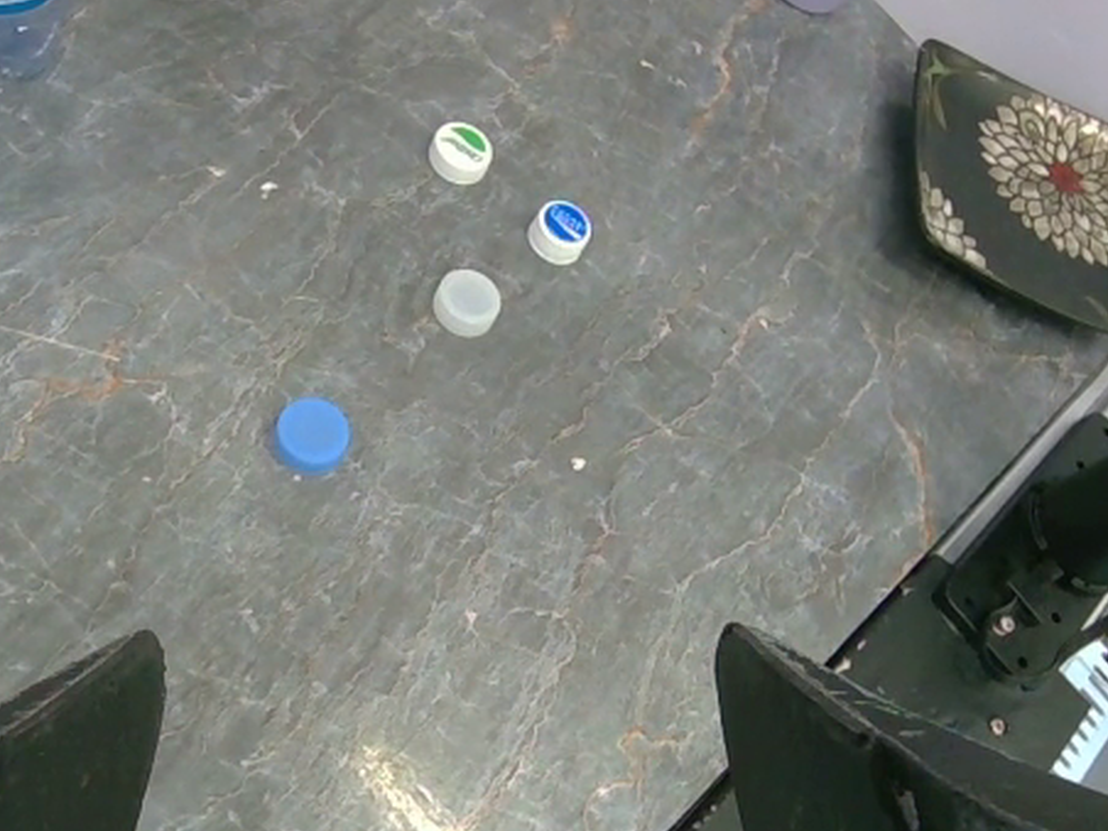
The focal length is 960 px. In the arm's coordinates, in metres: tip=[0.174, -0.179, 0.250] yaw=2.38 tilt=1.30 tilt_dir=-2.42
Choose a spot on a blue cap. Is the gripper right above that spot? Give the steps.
Blue cap: at (314, 427)
Going straight down, the gripper lands at: (269, 821)
Offset right in the image ≈ 0.007 m
Offset up in the image ≈ 0.163 m
Image right, in the arm's axes = (cos(yaw), sin(yaw)) = (cos(2.38), sin(2.38)) = (-0.724, 0.690)
Image up, in the arm's axes = (-sin(yaw), cos(yaw)) = (-0.690, -0.724)
Move = offset right · image right + offset up · image up = 0.007 · (-0.724, 0.690) + 0.163 · (-0.690, -0.724) = (-0.118, -0.113) m
New position = tip + move = (0.174, -0.179) + (-0.118, -0.113) = (0.056, -0.292) m
Distance to move = √((-0.118)² + (-0.113)²) = 0.163 m
Lined up (within 0.02 m)? 0.163 ≥ 0.02, so no
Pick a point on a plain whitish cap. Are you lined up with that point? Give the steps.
Plain whitish cap: at (466, 305)
Going straight down, the gripper lands at: (269, 821)
Offset right in the image ≈ 0.078 m
Offset up in the image ≈ 0.241 m
Image right, in the arm's axes = (cos(yaw), sin(yaw)) = (cos(2.38), sin(2.38)) = (-0.724, 0.690)
Image up, in the arm's axes = (-sin(yaw), cos(yaw)) = (-0.690, -0.724)
Move = offset right · image right + offset up · image up = 0.078 · (-0.724, 0.690) + 0.241 · (-0.690, -0.724) = (-0.223, -0.121) m
New position = tip + move = (0.174, -0.179) + (-0.223, -0.121) = (-0.049, -0.300) m
Distance to move = √((-0.223)² + (-0.121)²) = 0.254 m
Lined up (within 0.02 m)? 0.254 ≥ 0.02, so no
